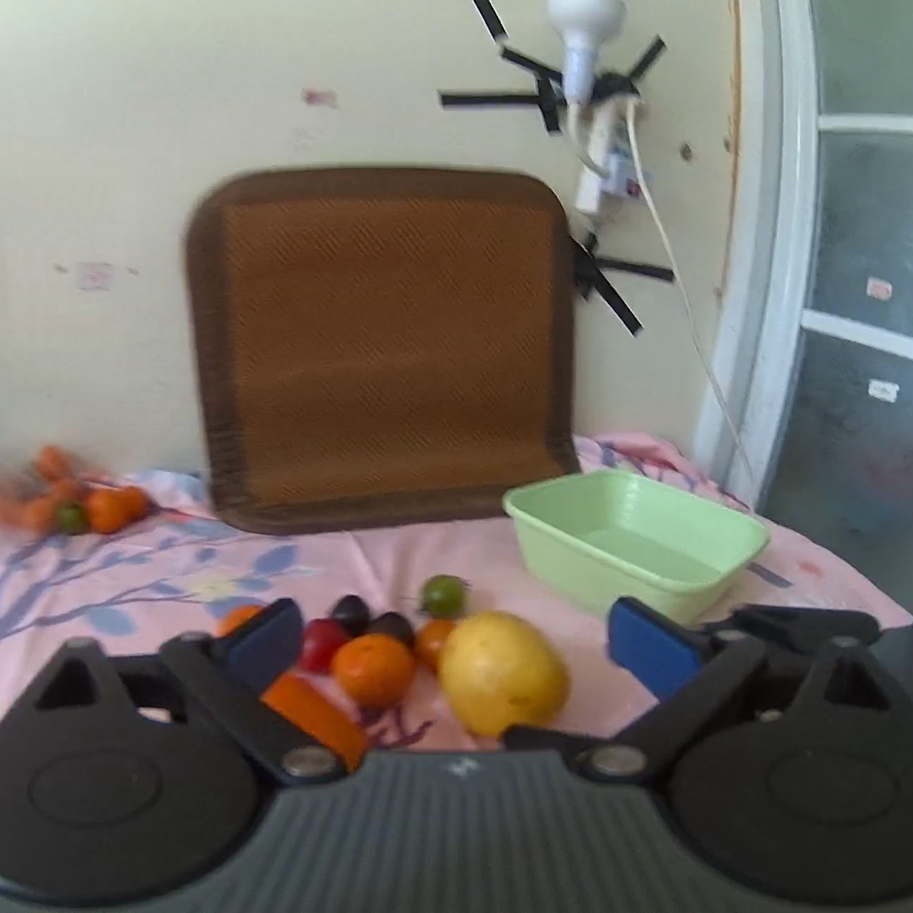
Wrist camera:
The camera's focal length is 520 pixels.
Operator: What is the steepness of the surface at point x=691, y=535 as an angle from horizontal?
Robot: roughly 77 degrees
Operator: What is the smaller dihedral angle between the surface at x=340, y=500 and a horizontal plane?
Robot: roughly 8 degrees
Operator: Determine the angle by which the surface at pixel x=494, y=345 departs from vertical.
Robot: roughly 2 degrees
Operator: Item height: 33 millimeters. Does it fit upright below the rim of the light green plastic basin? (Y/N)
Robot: Y
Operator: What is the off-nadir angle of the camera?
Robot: roughly 73 degrees
